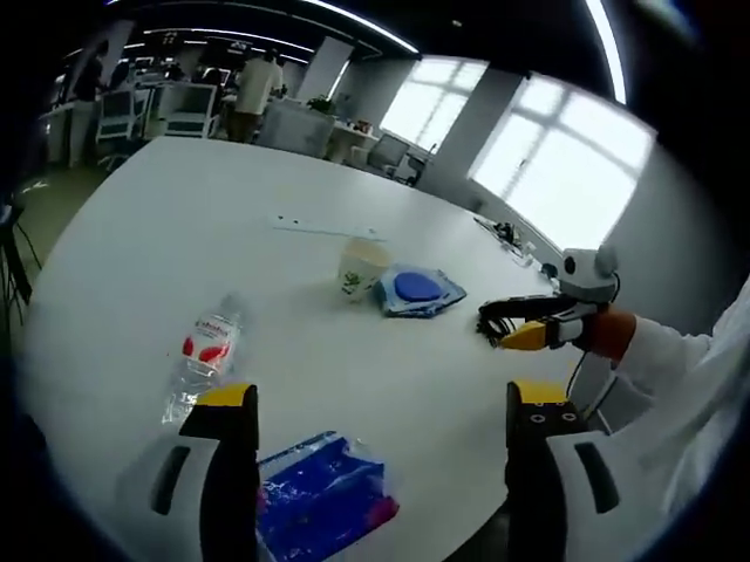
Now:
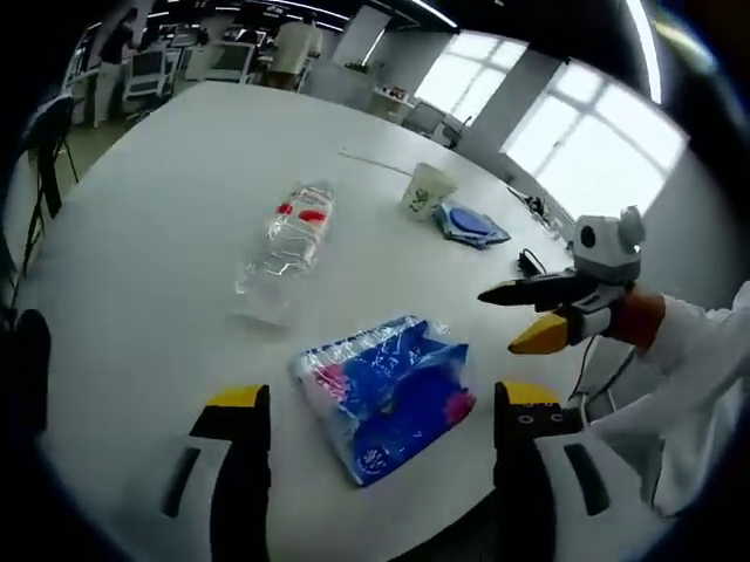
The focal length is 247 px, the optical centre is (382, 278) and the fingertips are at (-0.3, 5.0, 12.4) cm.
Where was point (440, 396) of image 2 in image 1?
[359, 505]
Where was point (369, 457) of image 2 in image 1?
[294, 553]
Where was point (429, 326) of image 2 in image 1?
[348, 442]
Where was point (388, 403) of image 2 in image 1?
[305, 516]
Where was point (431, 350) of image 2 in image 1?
[347, 469]
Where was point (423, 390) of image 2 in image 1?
[341, 502]
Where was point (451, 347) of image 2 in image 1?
[366, 467]
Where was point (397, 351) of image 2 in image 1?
[315, 469]
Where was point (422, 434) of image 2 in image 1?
[343, 537]
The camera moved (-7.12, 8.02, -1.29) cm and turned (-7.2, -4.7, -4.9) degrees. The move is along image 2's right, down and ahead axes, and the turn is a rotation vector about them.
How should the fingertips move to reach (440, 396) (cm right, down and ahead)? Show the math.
Same point in image 1: (359, 505)
Lens distortion: too large to triangulate
Depth ~ 18.7 cm
Right of the camera ~ 4.8 cm
Down from the camera ~ 9.9 cm
Offset = (right, down, depth) - fingertips = (4.8, 9.9, 18.7) - (-0.3, 5.0, 12.4) = (5.1, 4.9, 6.3) cm
Between the fingers? no
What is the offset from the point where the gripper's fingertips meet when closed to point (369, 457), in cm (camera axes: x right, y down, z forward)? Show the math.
Same point in image 1: (294, 553)
Lens distortion: too large to triangulate
Depth ~ 13.2 cm
Right of the camera ~ -0.8 cm
Down from the camera ~ 11.8 cm
Offset = (right, down, depth) - fingertips = (-0.8, 11.8, 13.2) - (-0.3, 5.0, 12.4) = (-0.5, 6.8, 0.8) cm
Between the fingers? no
